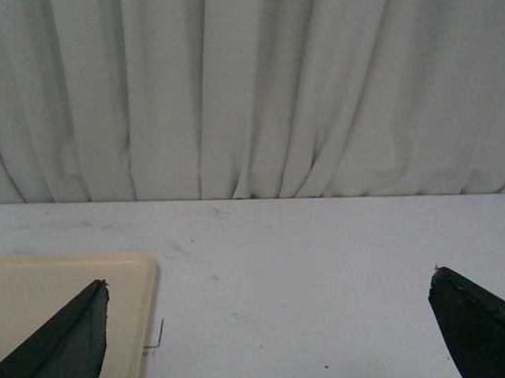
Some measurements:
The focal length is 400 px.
What is the plate at (1, 317)'s position relative to the fingertips, in the tool frame (centimetres)? Leave out the unit. Positive means left and up and forward.
=> 24.7, -26.1, 22.4
